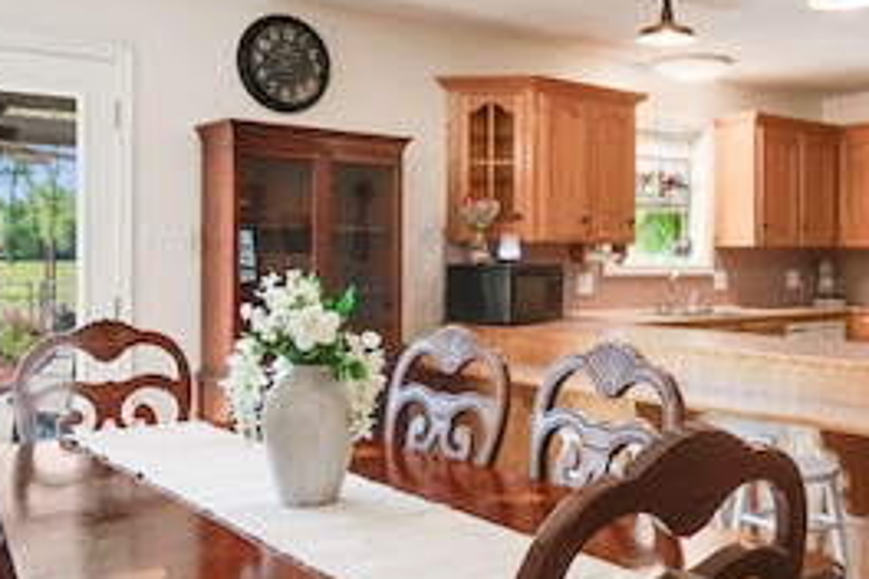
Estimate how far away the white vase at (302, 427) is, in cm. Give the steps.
Edges: (308, 364), (308, 508)
Physical span ≈ 28.8 cm
Span in pixels = 508 - 364 = 144 px
Focal length ≈ 1030 px
Depth = focal length × physical span / span in pixels = 1030 × 28.8 / 144 = 206.0 cm
